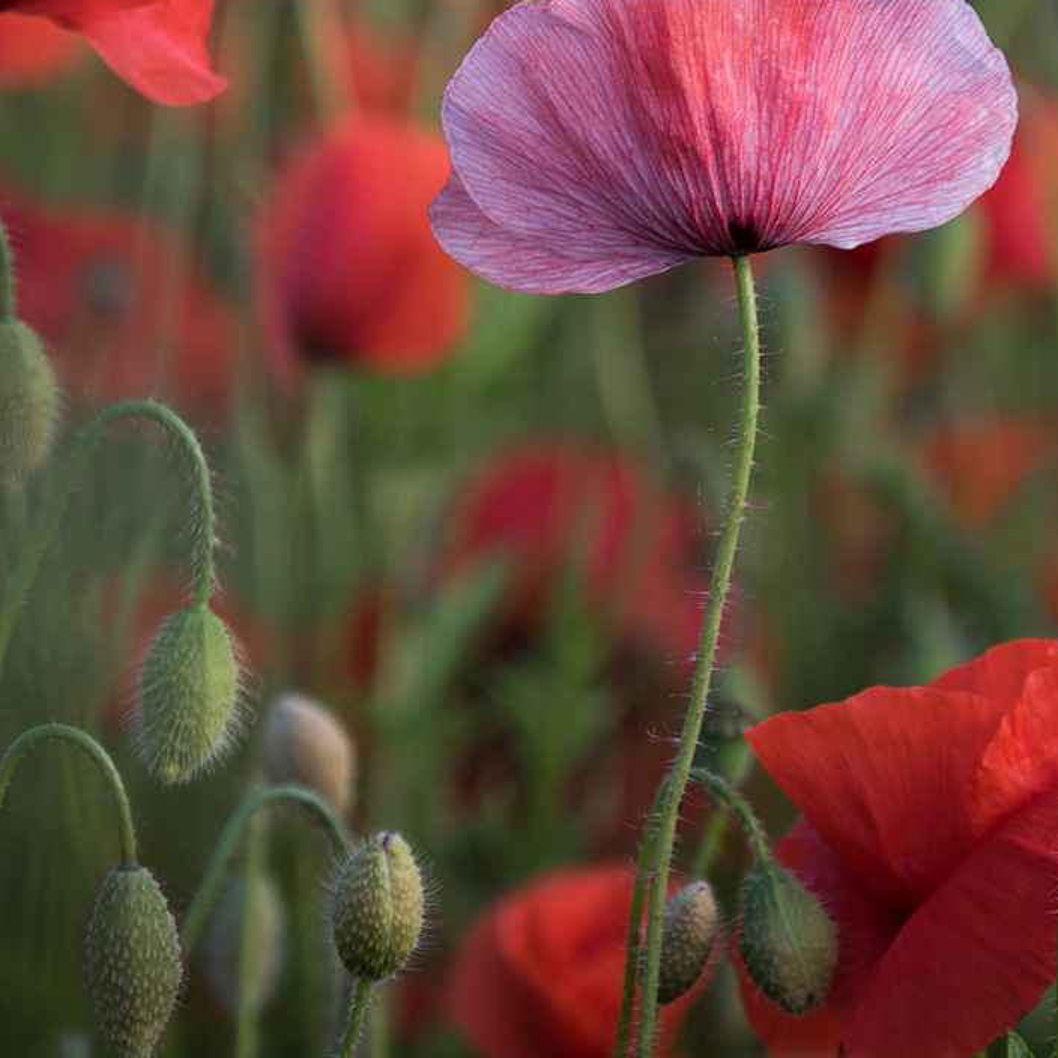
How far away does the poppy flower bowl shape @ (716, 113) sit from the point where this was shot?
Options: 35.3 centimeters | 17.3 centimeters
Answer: 35.3 centimeters
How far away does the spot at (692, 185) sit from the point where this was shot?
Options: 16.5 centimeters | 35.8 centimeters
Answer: 35.8 centimeters
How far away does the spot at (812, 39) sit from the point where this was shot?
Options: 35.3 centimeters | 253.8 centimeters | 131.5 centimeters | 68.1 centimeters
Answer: 35.3 centimeters
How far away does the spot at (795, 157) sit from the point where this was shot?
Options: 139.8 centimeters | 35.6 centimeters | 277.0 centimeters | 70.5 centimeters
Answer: 35.6 centimeters
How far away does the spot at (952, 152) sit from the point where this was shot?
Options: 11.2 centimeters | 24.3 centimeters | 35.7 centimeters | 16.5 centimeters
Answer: 35.7 centimeters
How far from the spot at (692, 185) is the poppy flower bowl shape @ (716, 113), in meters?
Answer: 0.009 meters.
